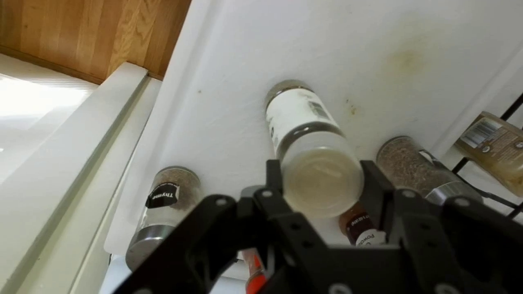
What's the bottle @ 322,172's width?
A) 23 mm
B) 40 mm
=> B)
What's the camera depth reading for the bottle @ 322,172?
A) 74 mm
B) 320 mm
C) 36 mm
D) 154 mm
=> D)
